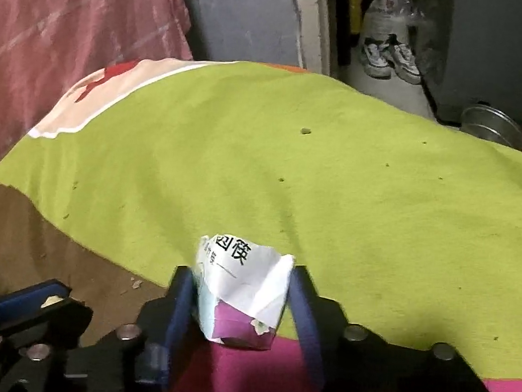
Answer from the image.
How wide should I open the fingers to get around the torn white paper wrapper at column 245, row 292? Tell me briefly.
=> Looks like 33 millimetres.
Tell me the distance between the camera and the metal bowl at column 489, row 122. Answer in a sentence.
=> The metal bowl at column 489, row 122 sits about 649 millimetres away.
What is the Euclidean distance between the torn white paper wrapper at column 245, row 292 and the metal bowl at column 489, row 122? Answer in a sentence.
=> It's about 948 millimetres.
